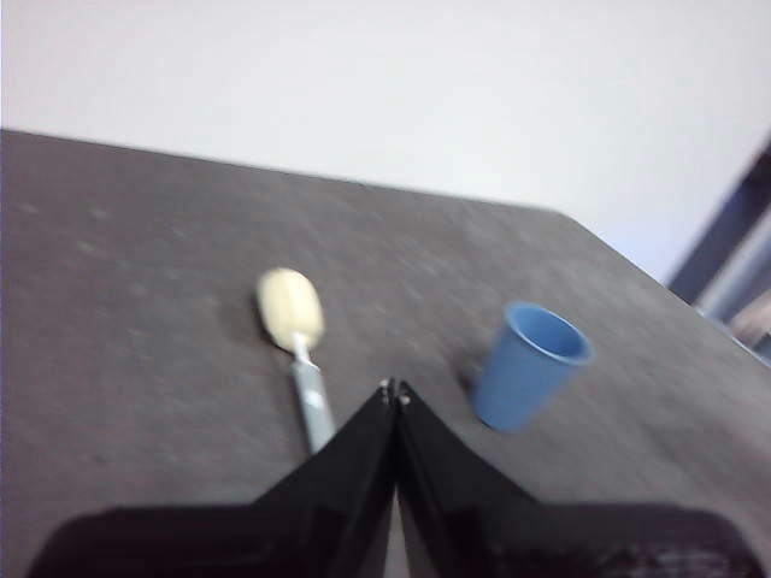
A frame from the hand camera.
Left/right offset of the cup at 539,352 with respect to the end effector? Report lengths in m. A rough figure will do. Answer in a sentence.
The sideways correction needed to align the end effector with the cup at 539,352 is 0.12 meters right.
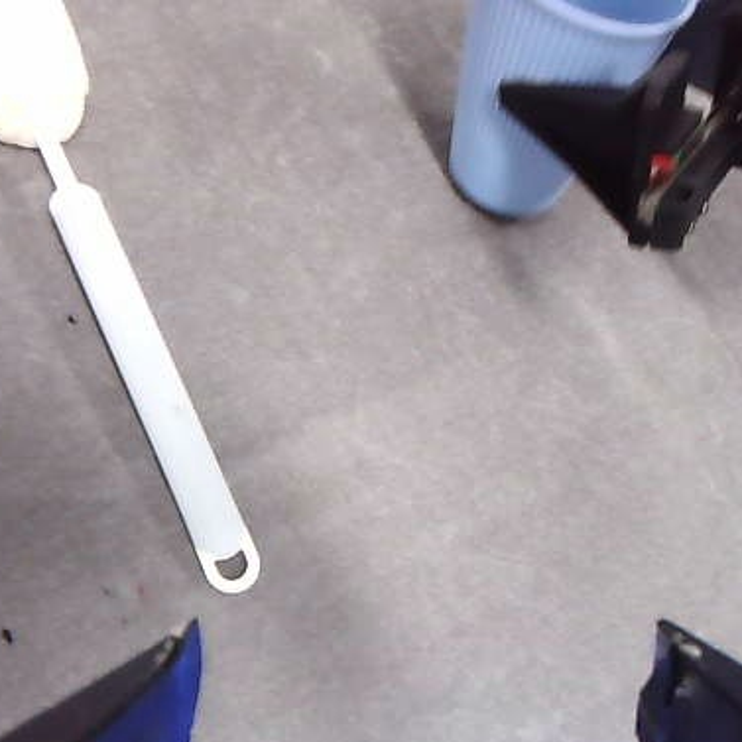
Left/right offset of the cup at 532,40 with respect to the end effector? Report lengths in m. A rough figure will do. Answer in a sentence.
The sideways correction needed to align the end effector with the cup at 532,40 is 0.04 meters right.
